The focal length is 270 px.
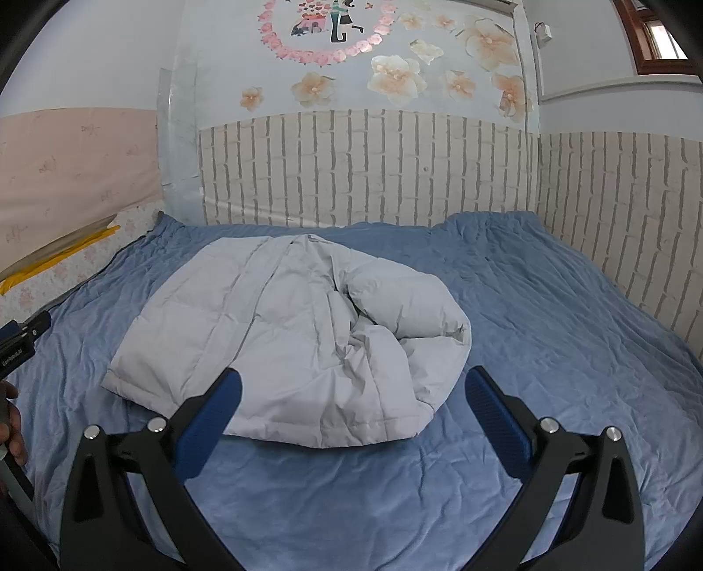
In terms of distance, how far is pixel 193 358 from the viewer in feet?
1.07

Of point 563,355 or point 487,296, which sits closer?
point 563,355

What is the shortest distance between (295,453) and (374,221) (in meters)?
1.18

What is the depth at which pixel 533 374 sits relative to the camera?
40.7cm

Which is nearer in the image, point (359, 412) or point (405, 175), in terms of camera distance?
point (359, 412)

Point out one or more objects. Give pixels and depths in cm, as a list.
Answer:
- blue bed sheet [571,334]: 48.1 cm

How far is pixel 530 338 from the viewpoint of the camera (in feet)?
1.63

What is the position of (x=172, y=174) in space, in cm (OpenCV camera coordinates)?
(-111.1, -71.8, 130.6)

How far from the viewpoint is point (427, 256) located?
0.92m

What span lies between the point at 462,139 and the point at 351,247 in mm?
768

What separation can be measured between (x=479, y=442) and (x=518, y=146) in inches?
53.50

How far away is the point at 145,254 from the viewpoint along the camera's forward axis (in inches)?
40.52

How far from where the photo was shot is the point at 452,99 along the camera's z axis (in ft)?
3.24

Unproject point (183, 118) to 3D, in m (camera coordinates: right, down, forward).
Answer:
(-0.999, -1.026, 1.152)

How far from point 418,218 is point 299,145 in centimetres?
69.5

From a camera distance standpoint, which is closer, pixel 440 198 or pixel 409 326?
pixel 409 326

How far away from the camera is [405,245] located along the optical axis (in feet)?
3.34

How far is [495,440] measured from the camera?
3.16 inches
